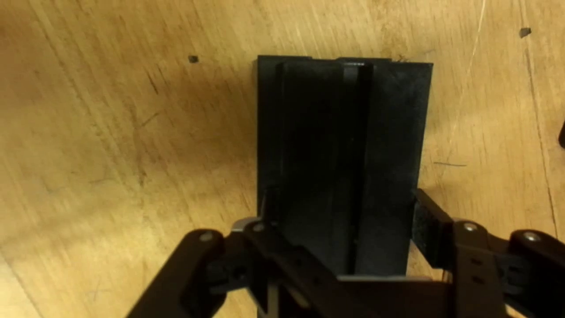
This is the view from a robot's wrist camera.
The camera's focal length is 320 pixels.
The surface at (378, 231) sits 15.3 centimeters from the camera.
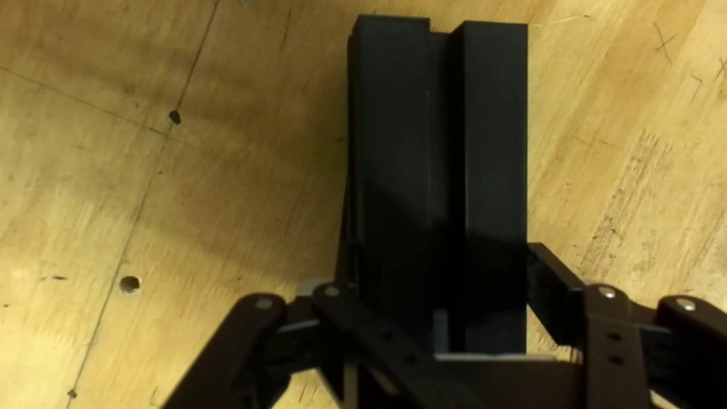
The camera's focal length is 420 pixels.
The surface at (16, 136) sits 20.0 centimeters from the camera.
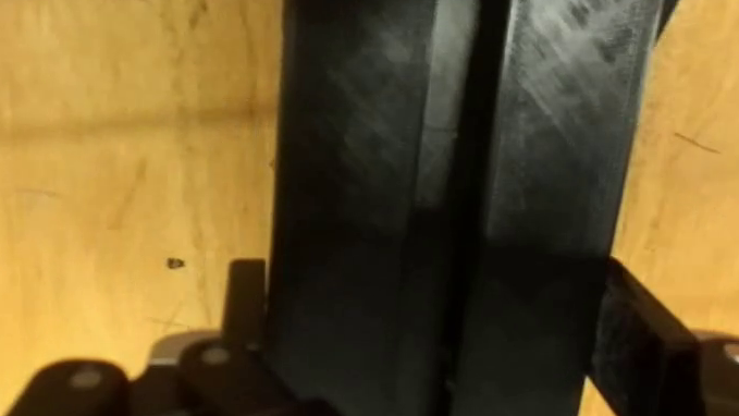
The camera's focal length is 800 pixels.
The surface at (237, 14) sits 23.0 centimeters from the camera.
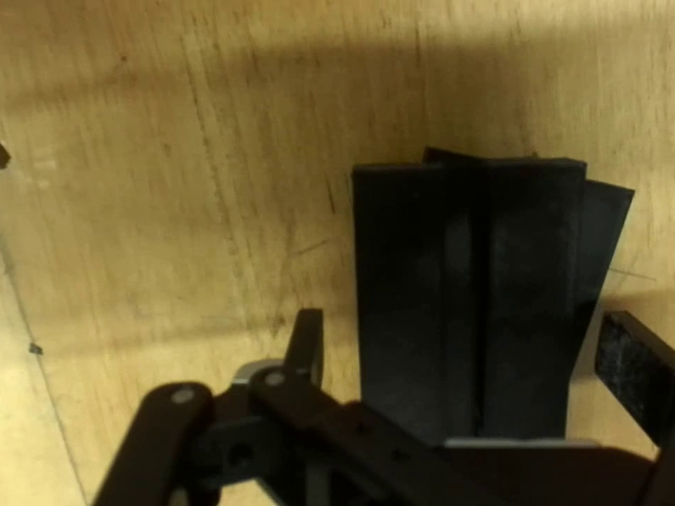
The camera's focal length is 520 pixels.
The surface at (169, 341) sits 19.0 centimeters from the camera.
